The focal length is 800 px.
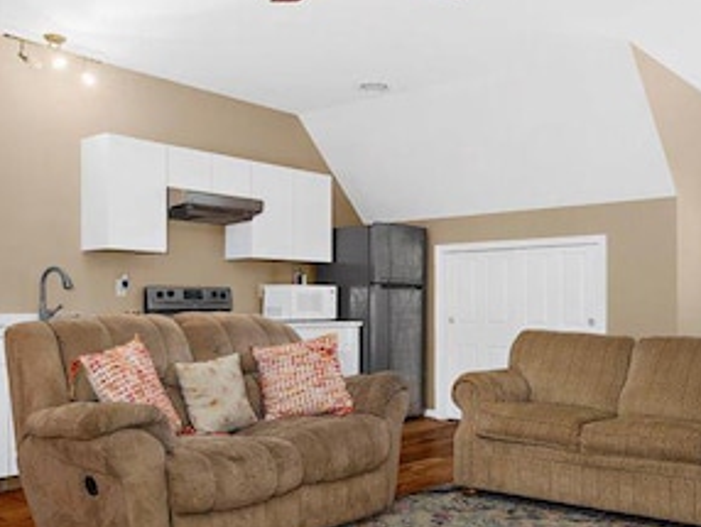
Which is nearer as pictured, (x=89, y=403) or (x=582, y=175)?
(x=89, y=403)

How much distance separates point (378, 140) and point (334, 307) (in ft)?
4.78

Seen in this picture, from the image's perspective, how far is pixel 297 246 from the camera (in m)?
6.61

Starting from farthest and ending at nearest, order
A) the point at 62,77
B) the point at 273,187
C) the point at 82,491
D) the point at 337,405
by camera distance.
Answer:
the point at 273,187 > the point at 62,77 > the point at 337,405 > the point at 82,491

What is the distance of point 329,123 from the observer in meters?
6.96

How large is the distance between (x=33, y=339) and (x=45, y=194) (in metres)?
2.16

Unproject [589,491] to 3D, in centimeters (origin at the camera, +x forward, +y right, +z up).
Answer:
(365, 115, -109)

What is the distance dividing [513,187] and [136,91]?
9.91ft

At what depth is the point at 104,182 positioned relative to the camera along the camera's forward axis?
5309mm

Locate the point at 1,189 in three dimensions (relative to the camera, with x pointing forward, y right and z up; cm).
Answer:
(505, -209, 42)

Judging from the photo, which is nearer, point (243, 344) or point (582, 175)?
point (243, 344)

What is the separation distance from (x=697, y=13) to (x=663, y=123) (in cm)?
113

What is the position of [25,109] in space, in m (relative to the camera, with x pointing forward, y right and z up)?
(5.21, -1.99, 0.93)

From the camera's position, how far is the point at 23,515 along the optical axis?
13.0 feet

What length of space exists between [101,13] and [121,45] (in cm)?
53

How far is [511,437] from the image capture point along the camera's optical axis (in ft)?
12.9

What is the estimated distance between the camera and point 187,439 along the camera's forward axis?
3.16 meters

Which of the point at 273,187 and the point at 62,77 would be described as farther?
the point at 273,187

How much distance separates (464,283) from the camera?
23.4ft

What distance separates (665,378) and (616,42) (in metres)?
2.25

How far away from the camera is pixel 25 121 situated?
5210 mm

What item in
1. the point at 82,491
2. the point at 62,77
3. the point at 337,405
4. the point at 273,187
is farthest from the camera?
the point at 273,187

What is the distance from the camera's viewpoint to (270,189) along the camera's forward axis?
6380 millimetres
